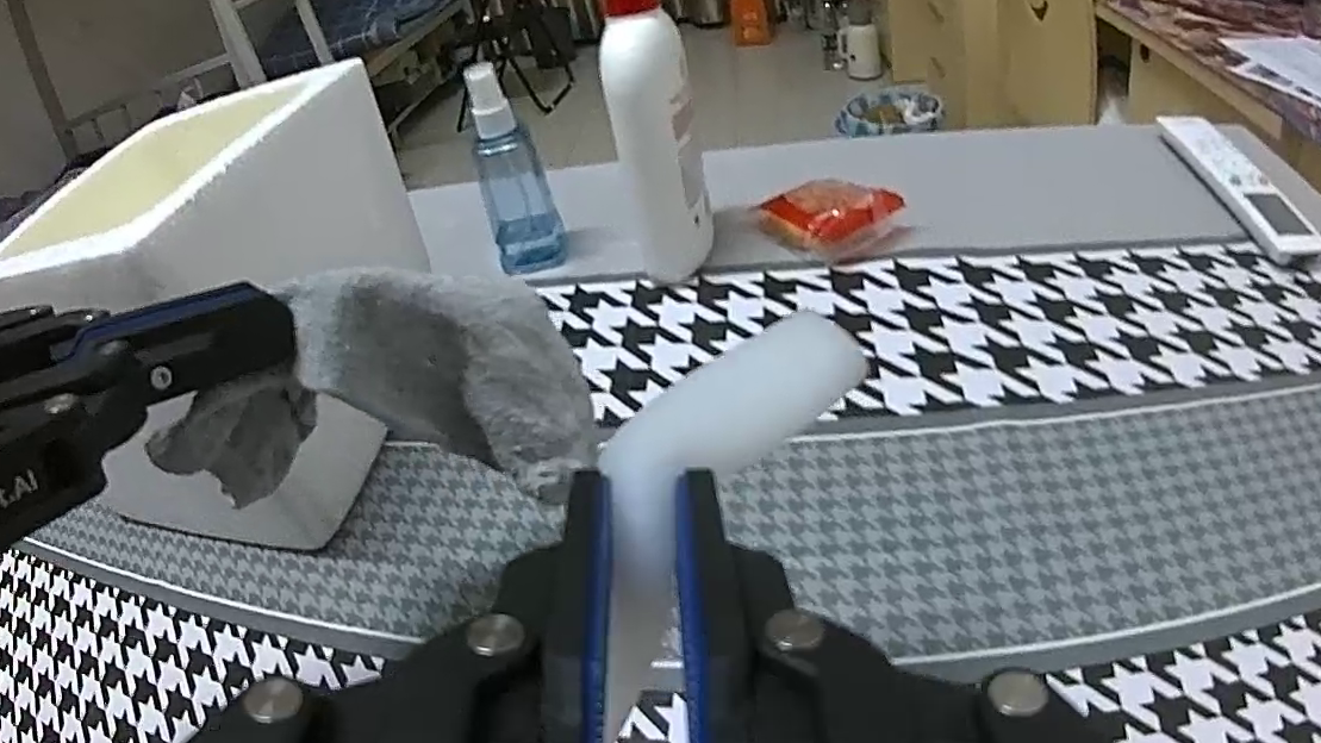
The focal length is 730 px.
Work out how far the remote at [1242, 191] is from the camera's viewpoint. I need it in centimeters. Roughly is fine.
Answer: 34 cm
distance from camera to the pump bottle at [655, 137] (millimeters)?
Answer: 357 mm
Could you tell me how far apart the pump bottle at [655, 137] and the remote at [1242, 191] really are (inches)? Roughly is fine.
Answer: 15 in
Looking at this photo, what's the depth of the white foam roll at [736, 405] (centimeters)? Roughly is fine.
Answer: 13 cm
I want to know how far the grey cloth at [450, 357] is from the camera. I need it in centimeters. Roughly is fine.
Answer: 18 cm
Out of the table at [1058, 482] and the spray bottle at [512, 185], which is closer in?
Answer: the table
